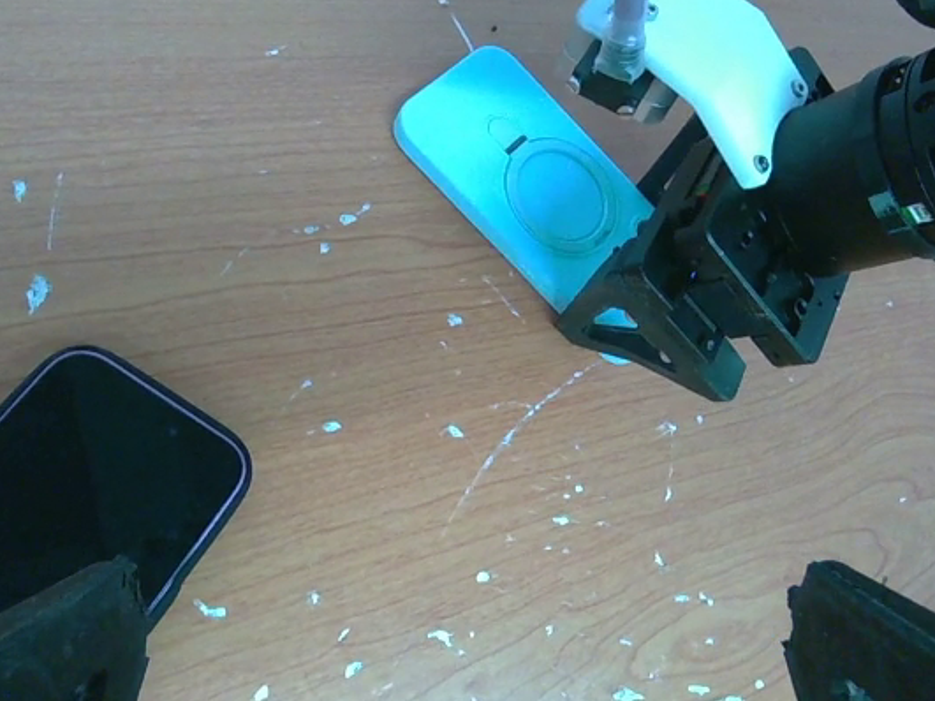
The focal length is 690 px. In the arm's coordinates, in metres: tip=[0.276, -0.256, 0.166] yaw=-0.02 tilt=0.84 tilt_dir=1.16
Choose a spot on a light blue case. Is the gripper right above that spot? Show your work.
Light blue case: pixel (483, 131)
Where the gripper would land: (286, 596)
Gap right in the picture ≈ 0.067 m
Gap up in the picture ≈ 0.192 m
Picture right, in the arm's axes = (cos(yaw), sin(yaw)) = (cos(-0.02), sin(-0.02)) = (1.000, -0.020)
Picture up, in the arm's axes = (-sin(yaw), cos(yaw)) = (0.020, 1.000)
Move = gap right × picture right + gap up × picture up = 0.067 × (1.000, -0.020) + 0.192 × (0.020, 1.000) = (0.071, 0.191) m
Target = tip + move = (0.276, -0.256) + (0.071, 0.191) = (0.347, -0.065) m
Distance to move = √(0.071² + 0.191²) = 0.204 m
Lined up (within 0.02 m)? 0.204 ≥ 0.02, so no
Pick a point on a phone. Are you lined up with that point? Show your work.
Phone: pixel (95, 465)
Where the gripper would land: (286, 596)
Gap right in the picture ≈ -0.063 m
Gap up in the picture ≈ 0.039 m
Picture right, in the arm's axes = (cos(yaw), sin(yaw)) = (cos(-0.02), sin(-0.02)) = (1.000, -0.020)
Picture up, in the arm's axes = (-sin(yaw), cos(yaw)) = (0.020, 1.000)
Move = gap right × picture right + gap up × picture up = -0.063 × (1.000, -0.020) + 0.039 × (0.020, 1.000) = (-0.062, 0.040) m
Target = tip + move = (0.276, -0.256) + (-0.062, 0.040) = (0.214, -0.216) m
Distance to move = √((-0.062)² + 0.040²) = 0.074 m
Lined up (within 0.02 m)? 0.074 ≥ 0.02, so no
